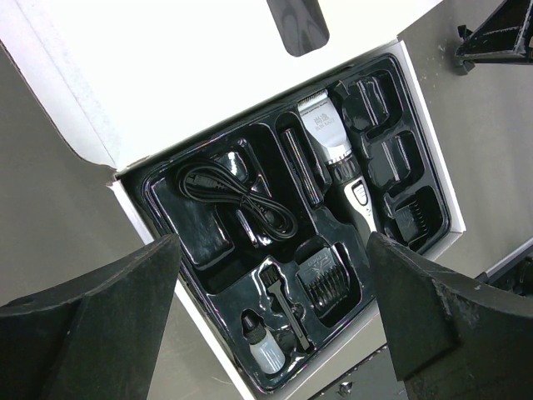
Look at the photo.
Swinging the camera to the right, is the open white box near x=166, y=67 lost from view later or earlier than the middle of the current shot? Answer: earlier
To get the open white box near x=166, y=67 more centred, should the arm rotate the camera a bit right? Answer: no
